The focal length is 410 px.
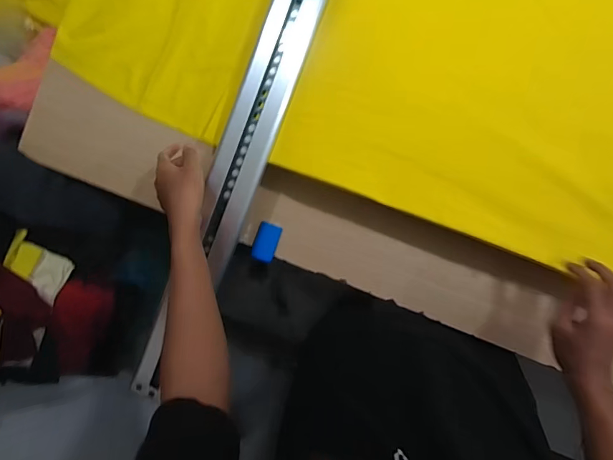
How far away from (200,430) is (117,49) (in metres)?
0.68

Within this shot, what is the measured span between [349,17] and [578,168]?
1.375ft

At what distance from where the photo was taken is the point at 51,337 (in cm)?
80.1

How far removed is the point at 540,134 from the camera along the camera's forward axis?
64.7 centimetres

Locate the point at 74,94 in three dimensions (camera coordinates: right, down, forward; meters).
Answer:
(-0.436, -0.254, 0.742)

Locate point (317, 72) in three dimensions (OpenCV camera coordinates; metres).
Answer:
(0.016, -0.252, 0.652)

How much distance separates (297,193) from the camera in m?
0.75

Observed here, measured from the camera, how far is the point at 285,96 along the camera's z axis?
66.9cm

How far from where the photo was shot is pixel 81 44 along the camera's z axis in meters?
0.75

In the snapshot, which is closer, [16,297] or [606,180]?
[606,180]

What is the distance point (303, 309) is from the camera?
1443 millimetres

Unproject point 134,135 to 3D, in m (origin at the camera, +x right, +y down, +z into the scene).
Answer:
(-0.326, -0.179, 0.755)

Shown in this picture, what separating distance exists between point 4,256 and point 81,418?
36.2 cm

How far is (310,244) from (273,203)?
102 mm

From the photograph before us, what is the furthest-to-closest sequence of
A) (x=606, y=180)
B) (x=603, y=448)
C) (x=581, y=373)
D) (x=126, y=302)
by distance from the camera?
(x=126, y=302) > (x=606, y=180) > (x=581, y=373) > (x=603, y=448)

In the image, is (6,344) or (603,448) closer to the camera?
(603,448)

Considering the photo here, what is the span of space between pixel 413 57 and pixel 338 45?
117 mm

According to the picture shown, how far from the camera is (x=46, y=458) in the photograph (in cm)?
73.3

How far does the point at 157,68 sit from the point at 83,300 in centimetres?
50.0

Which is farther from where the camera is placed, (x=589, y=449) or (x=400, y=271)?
(x=400, y=271)

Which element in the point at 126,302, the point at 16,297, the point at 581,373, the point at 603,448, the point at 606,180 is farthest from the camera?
the point at 126,302

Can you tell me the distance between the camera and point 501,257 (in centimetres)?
71.2

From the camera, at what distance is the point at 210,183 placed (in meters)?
0.67
